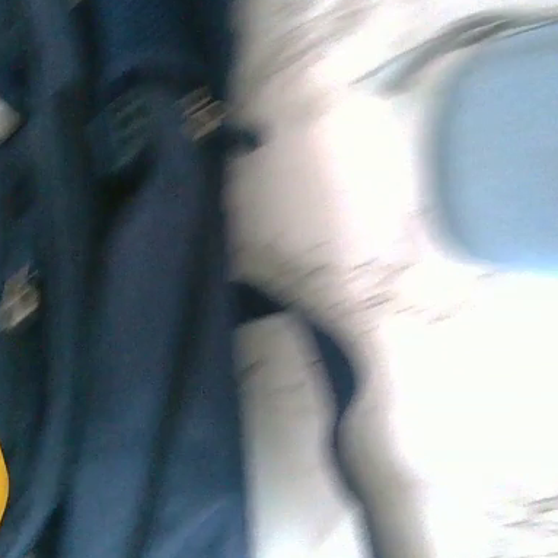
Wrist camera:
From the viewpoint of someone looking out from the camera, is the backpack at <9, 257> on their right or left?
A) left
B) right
A
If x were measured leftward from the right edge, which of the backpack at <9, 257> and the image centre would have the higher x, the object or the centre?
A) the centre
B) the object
B
